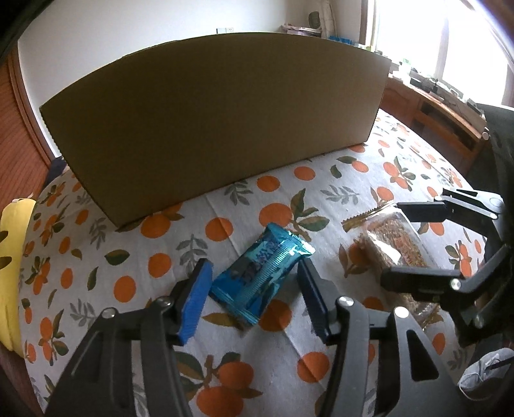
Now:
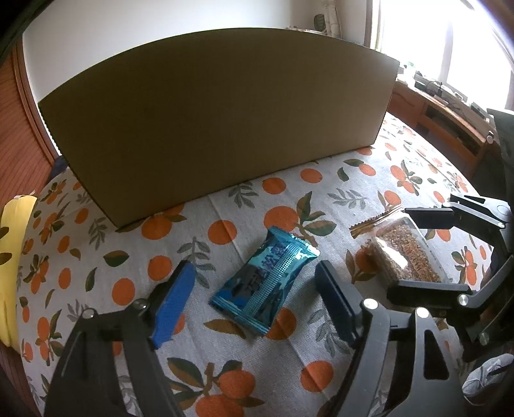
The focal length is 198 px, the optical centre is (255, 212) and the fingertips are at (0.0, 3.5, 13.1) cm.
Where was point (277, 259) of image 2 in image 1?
[271, 253]
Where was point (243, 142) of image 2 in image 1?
[238, 142]
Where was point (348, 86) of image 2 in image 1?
[339, 86]
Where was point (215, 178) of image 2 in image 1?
[212, 177]
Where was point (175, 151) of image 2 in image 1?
[174, 152]
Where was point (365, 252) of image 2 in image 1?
[358, 246]
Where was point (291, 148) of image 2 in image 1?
[286, 146]
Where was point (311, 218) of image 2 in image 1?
[304, 214]
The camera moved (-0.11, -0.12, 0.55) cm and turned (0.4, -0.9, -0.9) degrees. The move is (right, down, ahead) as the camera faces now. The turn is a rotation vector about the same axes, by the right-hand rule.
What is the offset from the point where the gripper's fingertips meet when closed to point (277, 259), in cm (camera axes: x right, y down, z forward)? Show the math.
Same point in image 1: (271, 253)
Lens distortion: small
With the camera's turn undone = (271, 253) rotated by (-0.4, 0.9, 0.9) degrees = (274, 255)
Disparity in y = 255 - 259 = -4 px, too small to triangulate
Estimated depth ≈ 11.2 cm
Right of the camera = (x - centre x) * depth / focal length = (277 - 255) * 11.2 / 198 = 1.2 cm
Down from the camera = (y - centre y) * depth / focal length = (259 - 212) * 11.2 / 198 = 2.7 cm
From the fingertips = (right, down, depth) - fingertips = (1.2, 2.7, 11.2) - (0.0, 3.5, 13.1) = (1.2, -0.8, -1.9) cm
Would closing now pinch that exact spot? maybe
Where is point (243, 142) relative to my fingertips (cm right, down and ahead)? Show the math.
Same point in image 1: (238, 142)
Lens distortion: small
With the camera's turn undone = (238, 142) rotated by (-0.4, 0.9, 0.9) degrees = (242, 143)
Disparity in x = 242 - 243 = -1 px, too small to triangulate
Estimated depth ≈ 13.5 cm
Right of the camera ≈ -0.9 cm
Down from the camera ≈ -5.0 cm
From the fingertips = (right, down, depth) - fingertips = (-0.9, -5.0, 13.5) - (0.0, 3.5, 13.1) = (-0.9, -8.5, 0.4) cm
Would closing now pinch that exact spot? no
